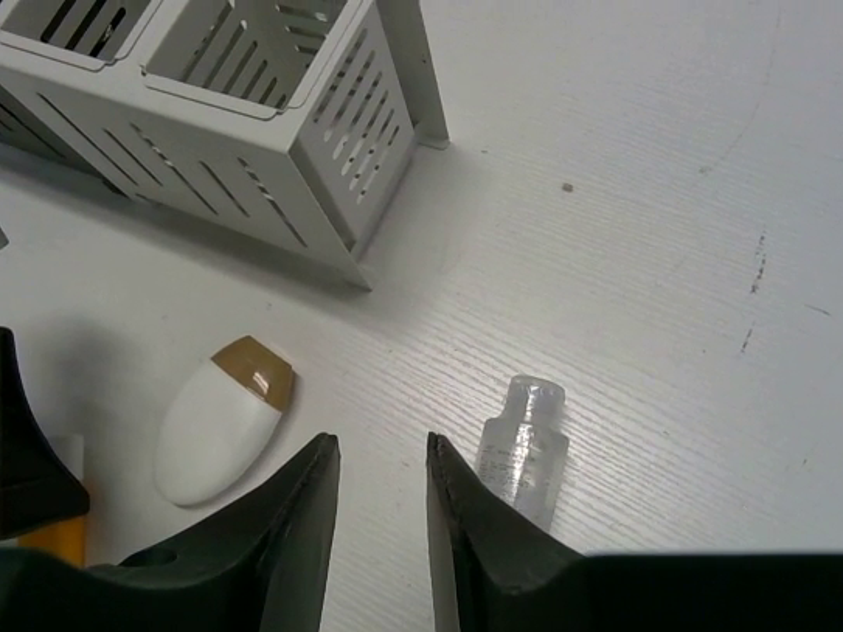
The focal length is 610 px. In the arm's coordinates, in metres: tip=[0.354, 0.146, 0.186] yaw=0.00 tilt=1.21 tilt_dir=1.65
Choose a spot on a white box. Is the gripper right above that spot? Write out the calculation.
White box: pixel (222, 109)
Where the gripper would land: (466, 518)
Gap right in the image ≈ -0.079 m
Gap up in the image ≈ 0.150 m
Image right, in the arm's axes = (cos(yaw), sin(yaw)) = (cos(0.00), sin(0.00)) = (1.000, 0.000)
Image up, in the arm's axes = (-sin(yaw), cos(yaw)) = (0.000, 1.000)
Move = gap right · image right + gap up · image up = -0.079 · (1.000, 0.000) + 0.150 · (0.000, 1.000) = (-0.079, 0.150) m
New position = tip + move = (0.354, 0.146) + (-0.079, 0.150) = (0.275, 0.296) m
Length of the move = √((-0.079)² + 0.150²) = 0.170 m
Lined up (within 0.02 m)? 0.170 ≥ 0.02, so no
